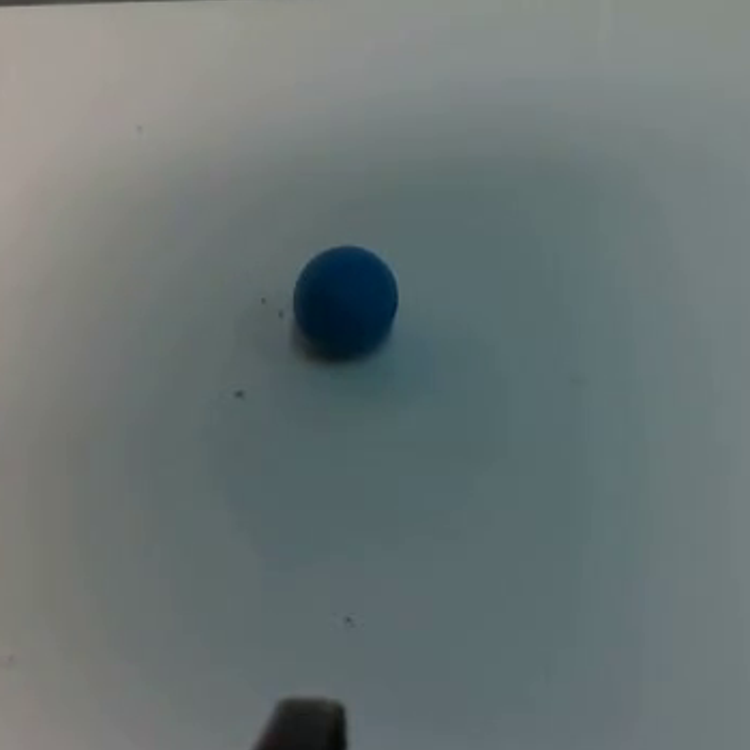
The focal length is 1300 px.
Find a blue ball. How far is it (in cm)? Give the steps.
Position in the image: (343, 290)
Endpoints: (346, 247), (346, 358)
Apparent size = 358 − 247 = 111 px
True size ≈ 4.4 cm
Distance = focal length × true size ÷ apparent size = 1300 × 4.4 ÷ 111 = 51.5 cm
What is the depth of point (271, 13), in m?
0.696
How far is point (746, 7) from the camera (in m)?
0.672
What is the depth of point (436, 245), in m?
0.569
